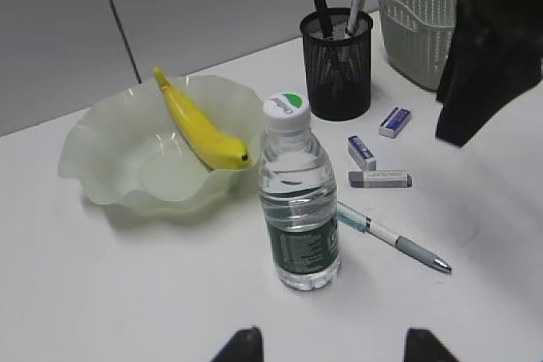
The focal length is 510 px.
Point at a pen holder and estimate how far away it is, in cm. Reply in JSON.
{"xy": [339, 68], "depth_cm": 55.8}
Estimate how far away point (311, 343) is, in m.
0.401
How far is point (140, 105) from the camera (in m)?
0.583
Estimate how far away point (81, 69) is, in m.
0.633
